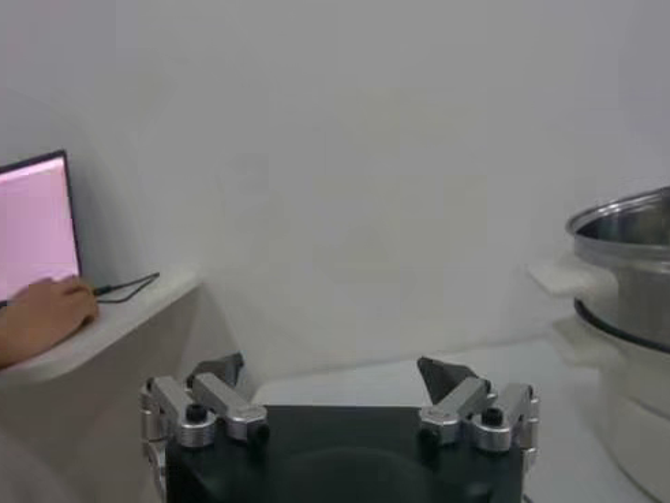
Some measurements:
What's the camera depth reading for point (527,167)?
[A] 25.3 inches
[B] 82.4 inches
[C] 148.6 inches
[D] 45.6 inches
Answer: A
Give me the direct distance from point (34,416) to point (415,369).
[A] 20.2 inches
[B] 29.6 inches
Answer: B
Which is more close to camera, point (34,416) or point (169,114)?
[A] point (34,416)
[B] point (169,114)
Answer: B
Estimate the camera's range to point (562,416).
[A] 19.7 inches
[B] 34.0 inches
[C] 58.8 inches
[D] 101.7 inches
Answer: A
